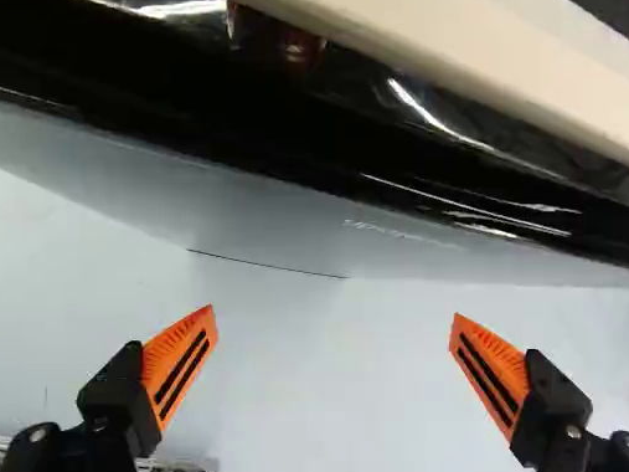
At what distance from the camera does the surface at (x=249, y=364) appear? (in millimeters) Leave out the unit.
818
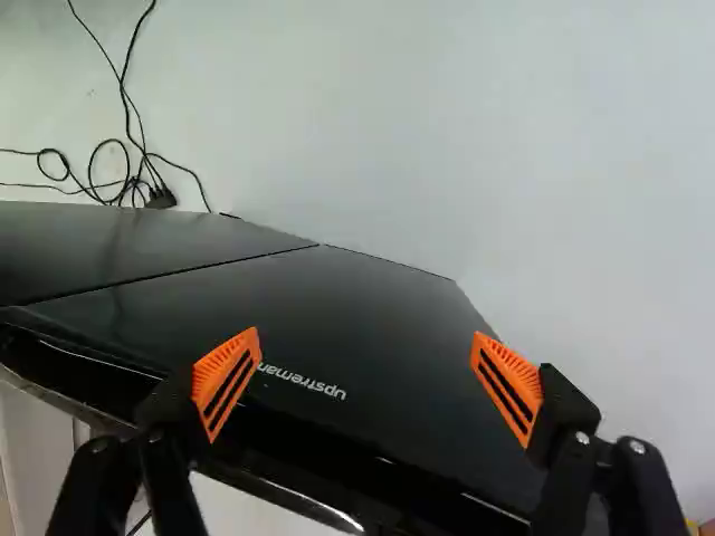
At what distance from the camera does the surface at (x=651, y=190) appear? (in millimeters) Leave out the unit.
756
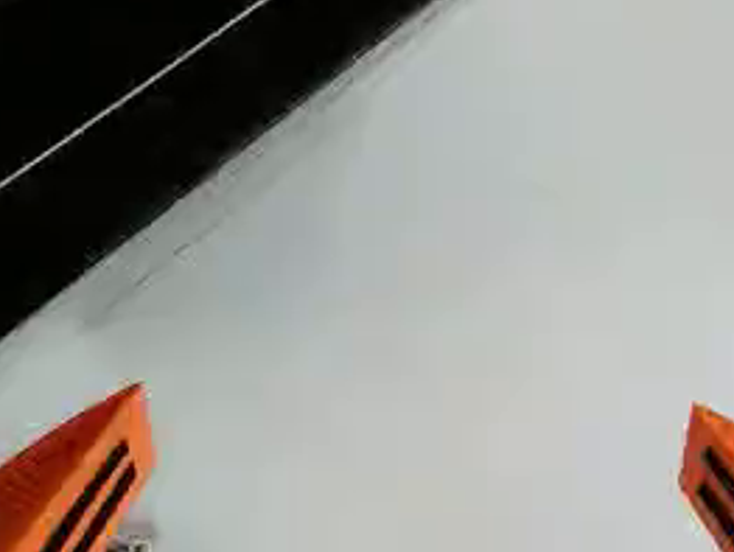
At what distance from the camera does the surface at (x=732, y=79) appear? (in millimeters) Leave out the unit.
1006
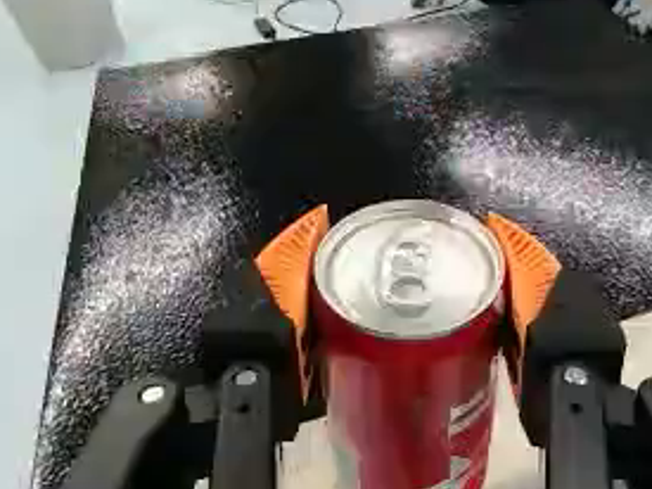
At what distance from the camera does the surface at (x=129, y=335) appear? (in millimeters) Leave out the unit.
338
